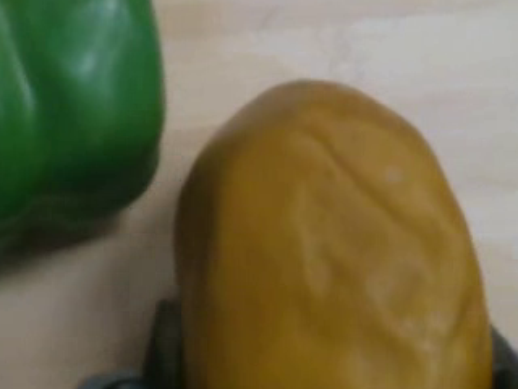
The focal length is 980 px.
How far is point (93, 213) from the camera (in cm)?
19.4
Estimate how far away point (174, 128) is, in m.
0.222
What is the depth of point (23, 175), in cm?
17.0
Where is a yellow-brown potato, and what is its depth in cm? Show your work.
Location: (340, 336)
Opposite edges: (182, 300), (480, 279)
Span in the image = √((480 - 182)² + (300 - 279)²) = 299 px
Real span ≈ 4.5 cm
Distance = focal length × real span / span in the image = 980 × 4.5 / 299 = 14.7 cm
